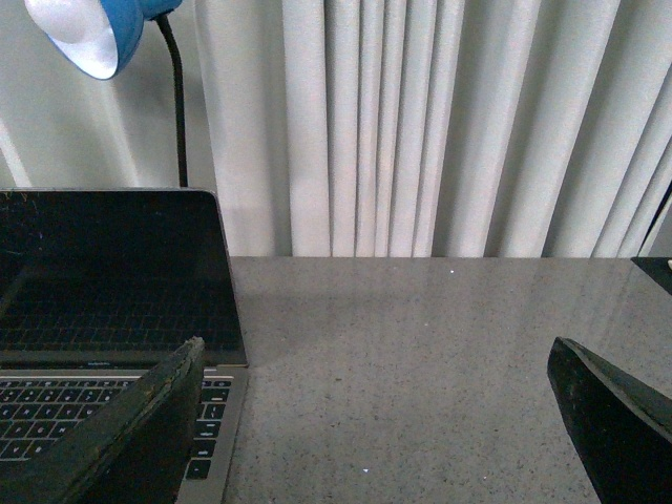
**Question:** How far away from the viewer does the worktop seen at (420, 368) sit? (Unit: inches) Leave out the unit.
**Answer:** 17.5

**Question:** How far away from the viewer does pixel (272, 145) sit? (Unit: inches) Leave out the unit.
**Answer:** 22.5

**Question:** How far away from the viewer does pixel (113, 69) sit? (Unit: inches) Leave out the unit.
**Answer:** 14.4

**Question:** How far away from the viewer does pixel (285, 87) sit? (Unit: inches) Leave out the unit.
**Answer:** 21.4

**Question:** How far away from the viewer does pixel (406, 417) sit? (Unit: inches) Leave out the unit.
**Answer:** 15.3

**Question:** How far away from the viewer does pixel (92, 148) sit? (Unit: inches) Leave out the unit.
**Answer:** 23.1

